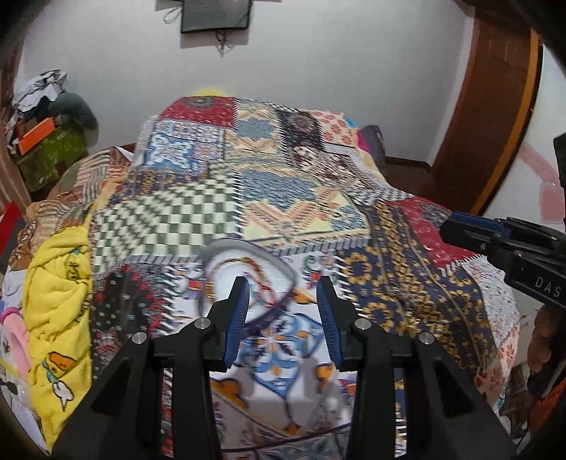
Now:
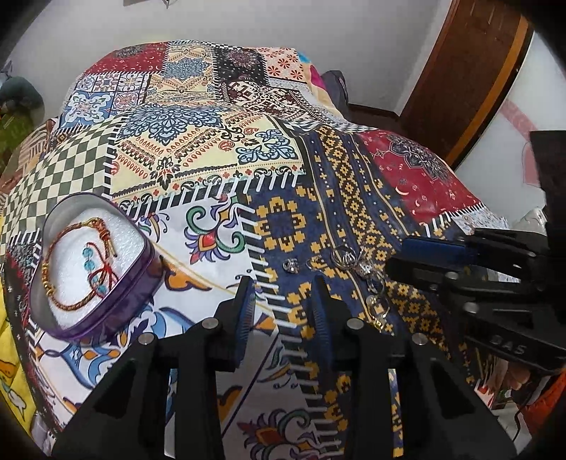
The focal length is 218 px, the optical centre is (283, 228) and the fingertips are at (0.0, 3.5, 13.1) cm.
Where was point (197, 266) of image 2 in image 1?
[312, 291]
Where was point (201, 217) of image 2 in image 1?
[313, 262]
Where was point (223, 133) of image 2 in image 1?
[319, 207]
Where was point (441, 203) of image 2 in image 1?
[454, 254]
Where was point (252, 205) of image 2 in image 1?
[342, 256]
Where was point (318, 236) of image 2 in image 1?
[378, 276]
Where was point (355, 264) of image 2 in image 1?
[398, 293]
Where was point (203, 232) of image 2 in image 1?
[314, 271]
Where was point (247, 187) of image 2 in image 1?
[339, 246]
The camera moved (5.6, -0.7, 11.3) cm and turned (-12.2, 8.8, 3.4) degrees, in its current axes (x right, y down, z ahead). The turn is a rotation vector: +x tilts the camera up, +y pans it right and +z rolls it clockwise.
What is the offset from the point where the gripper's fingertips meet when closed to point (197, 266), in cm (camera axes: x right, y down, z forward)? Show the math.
Same point in image 1: (312, 291)
Lens distortion: too large to triangulate
Depth by eye ~ 13.8 cm
Right of the camera ~ -5.9 cm
Down from the camera ~ 2.6 cm
Offset = (right, down, depth) - fingertips = (-5.9, 2.6, 13.8) - (0.0, 3.5, 13.1) = (-5.9, -0.9, 0.7) cm
If I closed now, would that point be between the fingertips? no
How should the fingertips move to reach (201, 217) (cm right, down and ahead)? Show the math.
Same point in image 1: (313, 262)
Lens distortion: small
With the camera's turn undone = (313, 262) rotated by (12.2, -8.8, -3.4) degrees = (280, 214)
Parallax in x = 280 - 201 = 79 px
Pixels from centre = 280 - 283 = -3 px
Depth = (focal length * move right - pixels from centre * move ahead) / parallax = (218 * 5.6 - (-3) * 11.3) / 79 = (1220.8 - (-33.9)) / 79 = 1254.7 / 79 = 15.9 cm
Right of the camera ~ -6.3 cm
Down from the camera ~ -0.8 cm
Offset = (right, down, depth) - fingertips = (-6.3, -0.8, 15.9) - (0.0, 3.5, 13.1) = (-6.3, -4.3, 2.8) cm
If I closed now, would that point be between the fingertips? no
